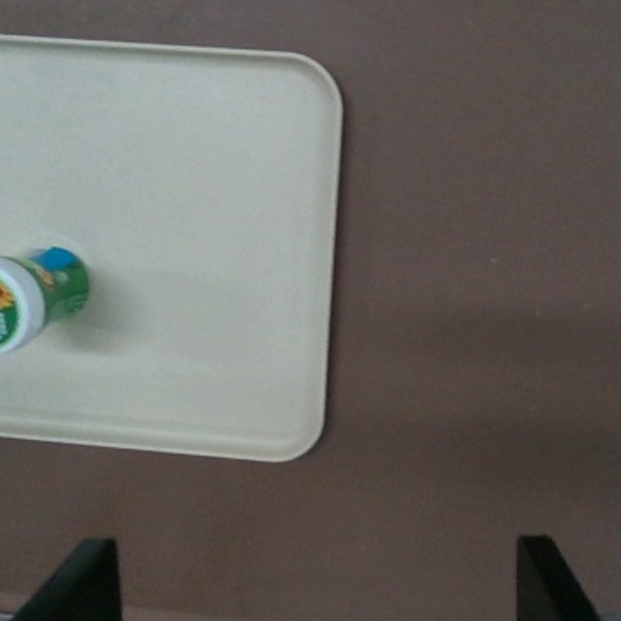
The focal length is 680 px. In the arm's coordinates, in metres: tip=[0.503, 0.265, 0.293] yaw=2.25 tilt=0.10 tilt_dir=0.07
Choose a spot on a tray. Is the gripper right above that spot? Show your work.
Tray: at (197, 203)
Spot straight below the gripper: (376, 294)
Error right in the picture ~ -0.115 m
Error up in the picture ~ 0.062 m
Picture right, in the arm's axes = (cos(yaw), sin(yaw)) = (cos(2.25), sin(2.25)) = (-0.628, 0.778)
Picture up, in the arm's axes = (-sin(yaw), cos(yaw)) = (-0.778, -0.628)
Move = error right * picture right + error up * picture up = -0.115 * (-0.628, 0.778) + 0.062 * (-0.778, -0.628) = (0.024, -0.128) m
Goal = tip + move = (0.503, 0.265) + (0.024, -0.128) = (0.527, 0.137) m
Distance to move = sqrt(0.024**2 + (-0.128)**2) = 0.130 m
Lined up (within 0.02 m)? 0.130 >= 0.02, so no
